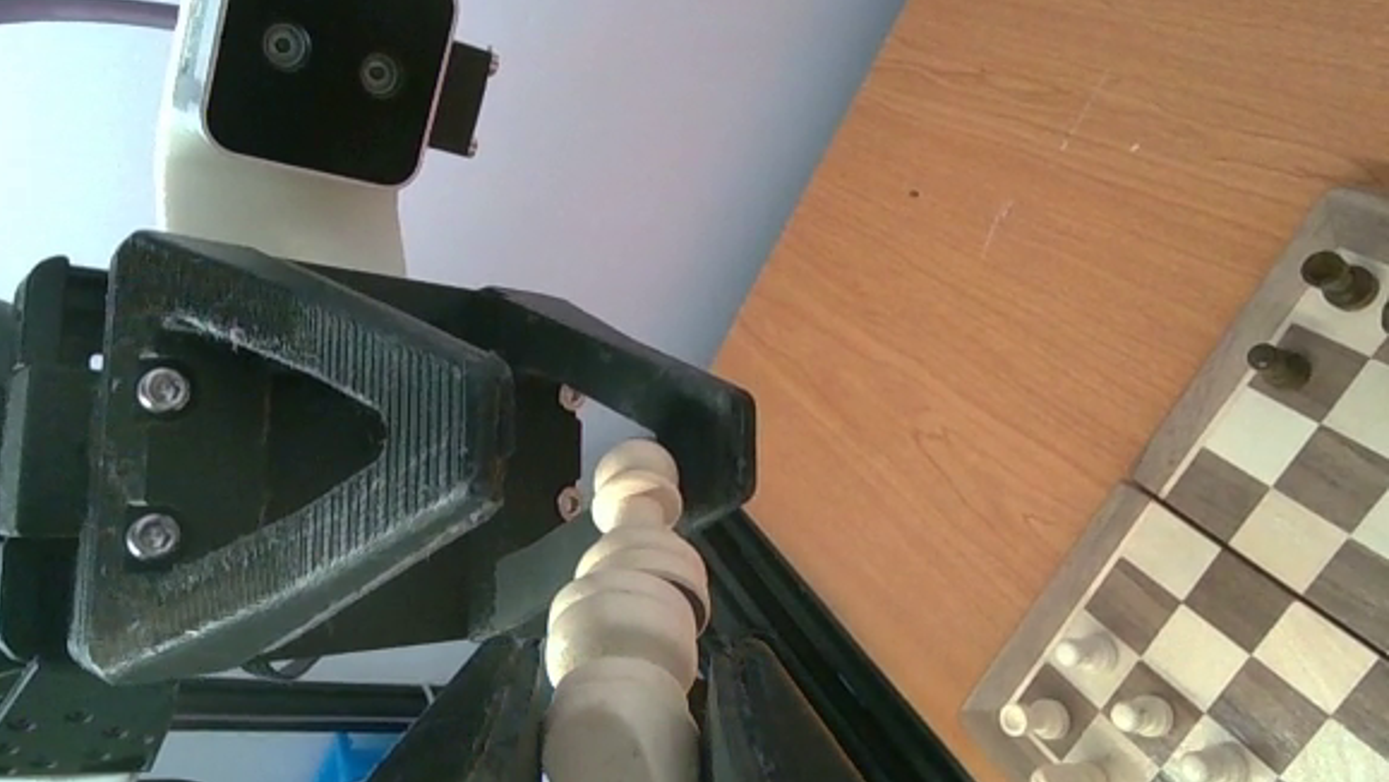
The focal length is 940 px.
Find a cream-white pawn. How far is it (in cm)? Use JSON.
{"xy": [1044, 718], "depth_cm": 41.7}
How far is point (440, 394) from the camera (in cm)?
10.3
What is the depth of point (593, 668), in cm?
9.1
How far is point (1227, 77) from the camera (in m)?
0.440
